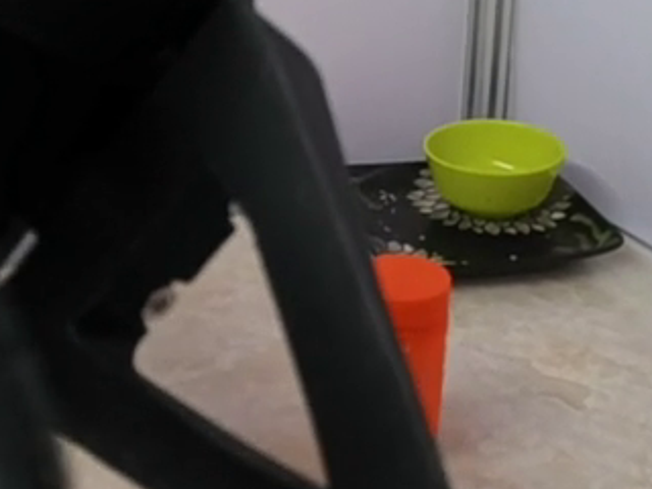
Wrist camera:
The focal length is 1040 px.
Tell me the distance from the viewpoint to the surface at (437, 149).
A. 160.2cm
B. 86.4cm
B
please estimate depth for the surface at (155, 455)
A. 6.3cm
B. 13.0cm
B
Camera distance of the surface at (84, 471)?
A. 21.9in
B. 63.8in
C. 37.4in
A
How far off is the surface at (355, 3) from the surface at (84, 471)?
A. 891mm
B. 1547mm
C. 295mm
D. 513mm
D
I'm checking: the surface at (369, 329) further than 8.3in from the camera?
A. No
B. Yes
A
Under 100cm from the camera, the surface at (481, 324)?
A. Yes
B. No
A
